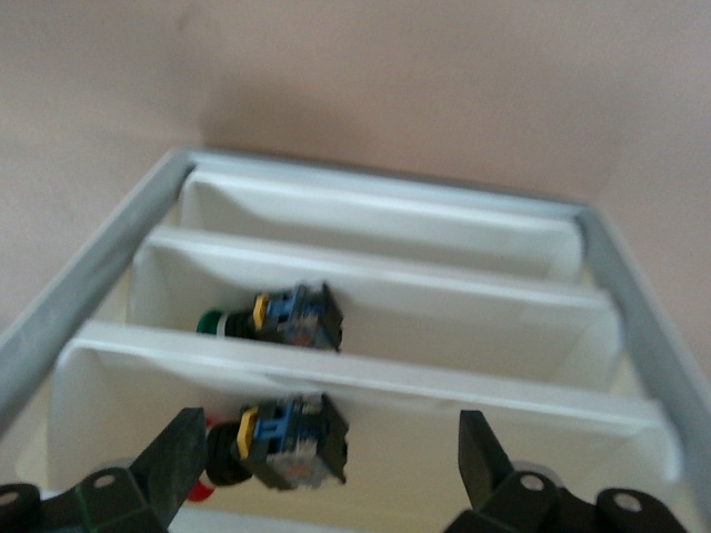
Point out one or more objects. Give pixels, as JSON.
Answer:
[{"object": "drawer", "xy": [467, 405]}]

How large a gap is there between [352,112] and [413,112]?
0.121 ft

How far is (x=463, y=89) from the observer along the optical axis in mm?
244

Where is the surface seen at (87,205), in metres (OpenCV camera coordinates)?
(-0.213, -0.051, 0.335)

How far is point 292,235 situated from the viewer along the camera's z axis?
0.293 m

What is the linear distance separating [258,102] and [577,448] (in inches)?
10.00

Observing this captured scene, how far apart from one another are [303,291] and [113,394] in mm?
102

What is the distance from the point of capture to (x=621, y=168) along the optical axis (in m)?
0.265

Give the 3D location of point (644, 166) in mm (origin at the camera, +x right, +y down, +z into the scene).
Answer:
(176, -65, 262)

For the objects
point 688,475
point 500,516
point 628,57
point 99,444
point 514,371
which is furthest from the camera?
point 514,371

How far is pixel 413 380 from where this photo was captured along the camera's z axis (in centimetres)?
17.9

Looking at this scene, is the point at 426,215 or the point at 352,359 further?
the point at 426,215

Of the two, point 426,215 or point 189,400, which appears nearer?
point 189,400

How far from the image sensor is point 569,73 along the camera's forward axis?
23.2cm

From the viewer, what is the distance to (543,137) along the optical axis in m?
0.258

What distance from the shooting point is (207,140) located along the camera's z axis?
0.286m

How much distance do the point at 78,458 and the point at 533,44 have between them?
0.294 metres

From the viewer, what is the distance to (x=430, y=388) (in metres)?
0.178
